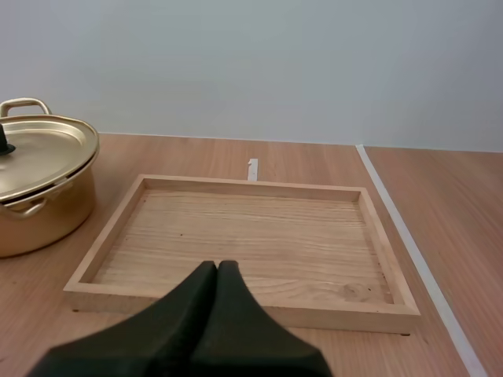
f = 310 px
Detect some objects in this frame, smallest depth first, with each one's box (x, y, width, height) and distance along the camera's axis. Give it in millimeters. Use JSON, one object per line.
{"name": "gold metal pot", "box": [0, 98, 99, 159], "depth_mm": 246}
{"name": "wooden tray", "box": [64, 175, 356, 158], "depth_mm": 277}

